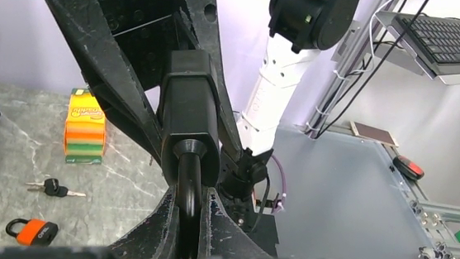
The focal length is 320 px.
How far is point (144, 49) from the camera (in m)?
0.18
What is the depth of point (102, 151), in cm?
65.4
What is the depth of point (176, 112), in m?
0.13
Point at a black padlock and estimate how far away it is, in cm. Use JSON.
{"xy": [38, 232], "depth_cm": 48.7}
